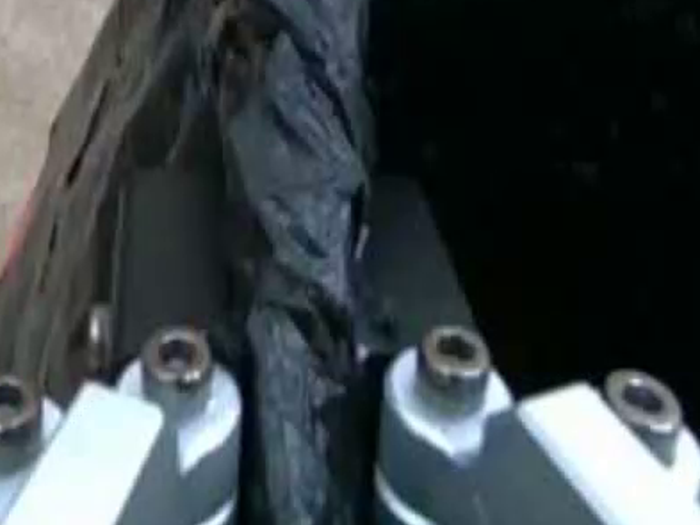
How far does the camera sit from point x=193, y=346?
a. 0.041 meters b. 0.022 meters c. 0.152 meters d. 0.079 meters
d
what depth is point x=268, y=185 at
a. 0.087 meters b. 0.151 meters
a
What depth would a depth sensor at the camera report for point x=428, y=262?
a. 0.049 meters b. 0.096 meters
b
